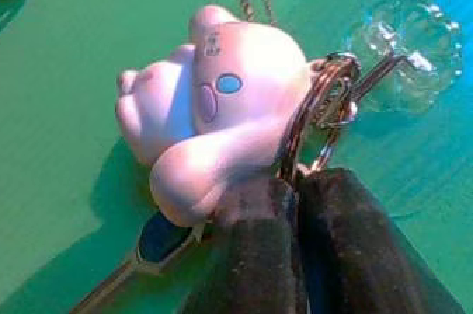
Set the gripper width for the white figurine charm: how wide is it (mm)?

Around 39 mm

